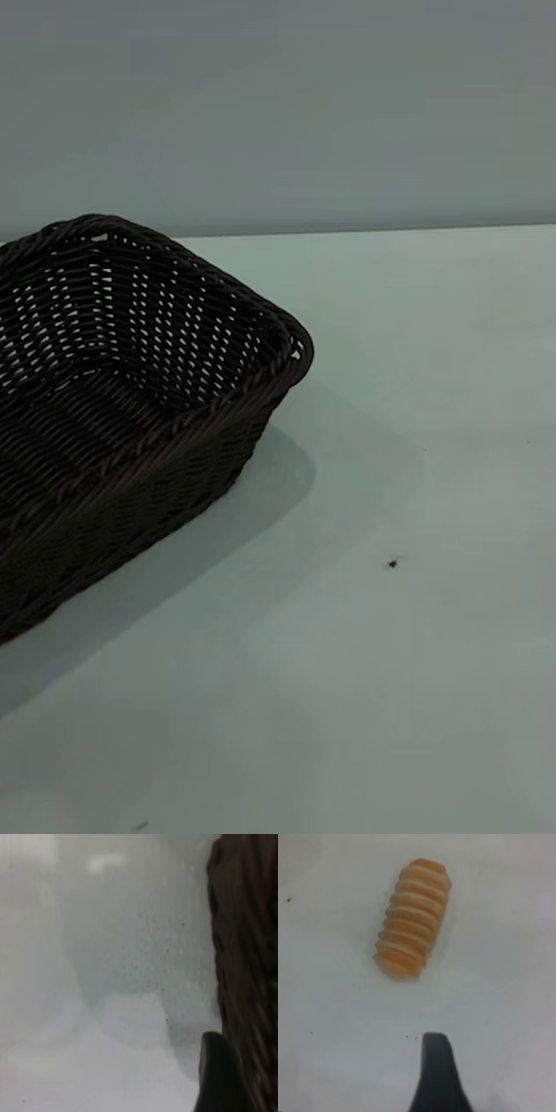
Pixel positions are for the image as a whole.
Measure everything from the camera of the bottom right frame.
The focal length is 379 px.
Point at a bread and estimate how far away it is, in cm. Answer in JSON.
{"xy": [413, 927], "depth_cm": 41.2}
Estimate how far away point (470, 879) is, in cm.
47.3
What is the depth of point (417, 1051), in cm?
40.8
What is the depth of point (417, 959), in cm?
40.6
